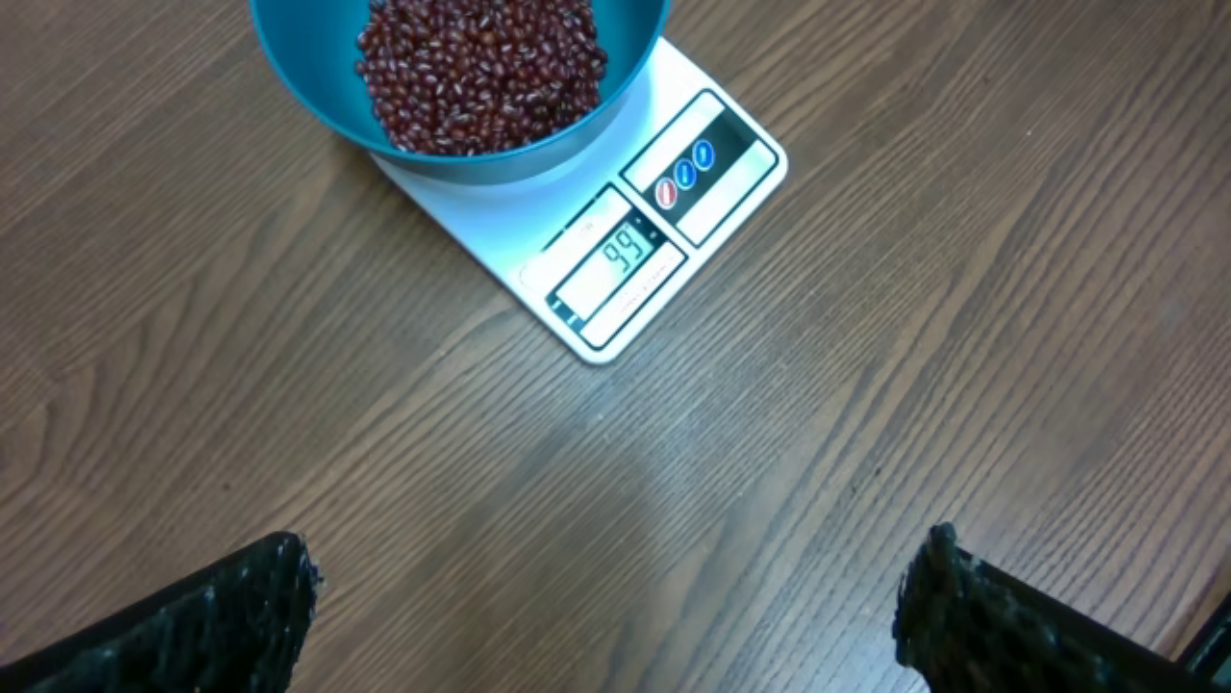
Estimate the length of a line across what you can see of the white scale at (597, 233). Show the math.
Real span ≈ 15.1 cm
Edges: (488, 268), (687, 58)
Span in the image = sqrt((687 - 488)^2 + (268 - 58)^2) = 289 px
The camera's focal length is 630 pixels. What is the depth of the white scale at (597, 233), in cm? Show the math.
Depth = focal length * real span / span in the image = 630 * 15.1 / 289 = 32.9 cm
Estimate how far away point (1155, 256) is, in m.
0.340
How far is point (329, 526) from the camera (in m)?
0.307
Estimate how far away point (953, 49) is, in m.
0.356
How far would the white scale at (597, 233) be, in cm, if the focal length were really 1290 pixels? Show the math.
Depth = focal length * real span / span in the image = 1290 * 15.1 / 289 = 67.4 cm
